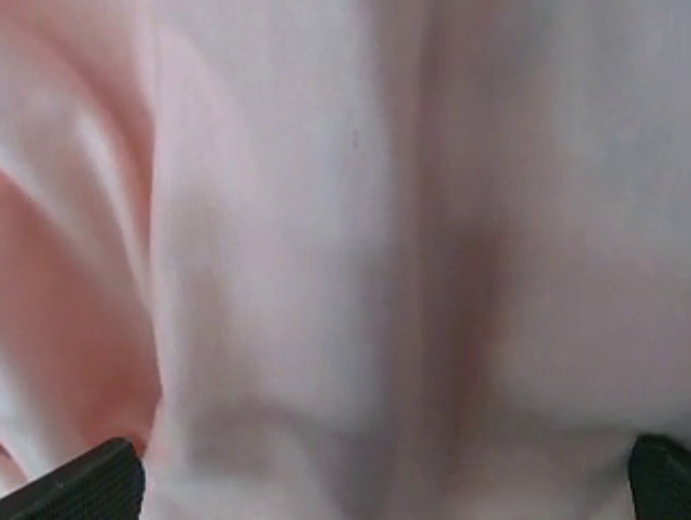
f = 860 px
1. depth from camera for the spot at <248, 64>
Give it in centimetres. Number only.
14.5
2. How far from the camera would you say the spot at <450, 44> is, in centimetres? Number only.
13.7
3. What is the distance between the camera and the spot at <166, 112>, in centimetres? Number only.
15.7
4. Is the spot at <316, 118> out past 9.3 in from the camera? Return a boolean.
false
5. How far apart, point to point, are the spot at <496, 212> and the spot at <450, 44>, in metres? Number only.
0.028
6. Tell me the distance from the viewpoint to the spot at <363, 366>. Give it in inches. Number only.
5.9
